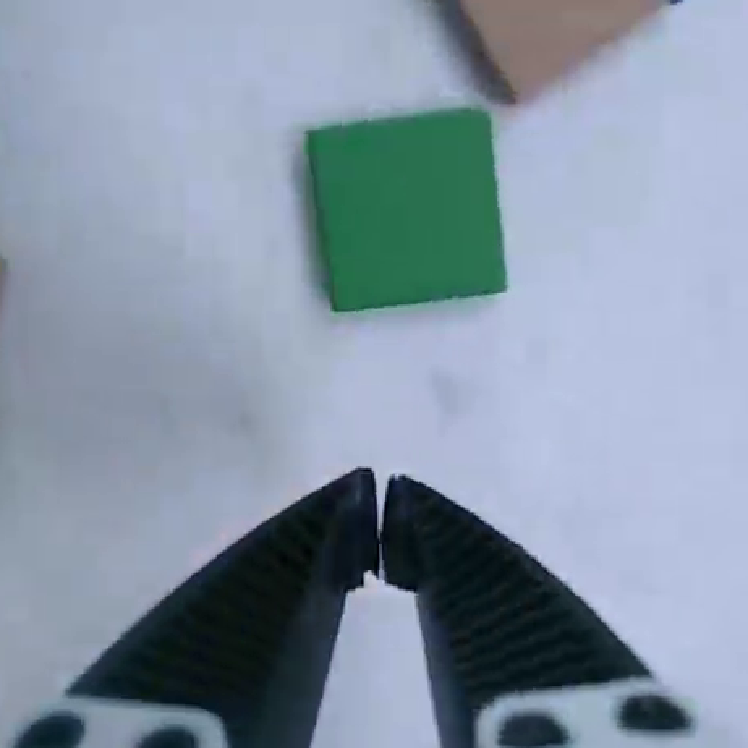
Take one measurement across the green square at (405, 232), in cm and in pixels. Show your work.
Actual size ~ 3.6 cm
Edge pixels: (393, 116), (414, 305)
Size in the image = sqrt((414 - 393)**2 + (305 - 116)**2) = 190 px
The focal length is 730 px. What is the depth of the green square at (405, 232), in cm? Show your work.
Depth = focal length * actual size / size in the image = 730 * 3.6 / 190 = 13.8 cm
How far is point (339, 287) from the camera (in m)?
0.145
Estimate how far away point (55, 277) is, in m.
0.152
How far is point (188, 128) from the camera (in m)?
0.149
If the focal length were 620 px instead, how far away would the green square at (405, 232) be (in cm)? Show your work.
Depth = focal length * actual size / size in the image = 620 * 3.6 / 190 = 11.7 cm
